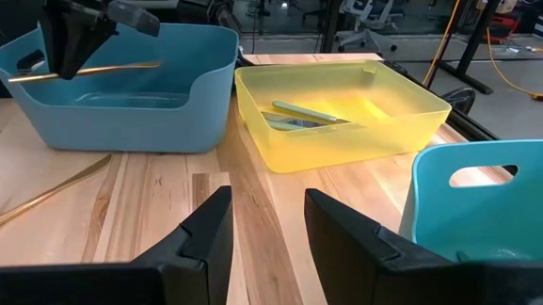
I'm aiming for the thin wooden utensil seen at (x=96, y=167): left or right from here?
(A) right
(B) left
B
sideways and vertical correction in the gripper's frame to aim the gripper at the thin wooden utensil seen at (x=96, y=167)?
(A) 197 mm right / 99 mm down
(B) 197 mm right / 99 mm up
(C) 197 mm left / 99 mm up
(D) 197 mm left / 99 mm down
D
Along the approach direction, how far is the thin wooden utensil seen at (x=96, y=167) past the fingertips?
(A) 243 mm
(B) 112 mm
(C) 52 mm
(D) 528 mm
A
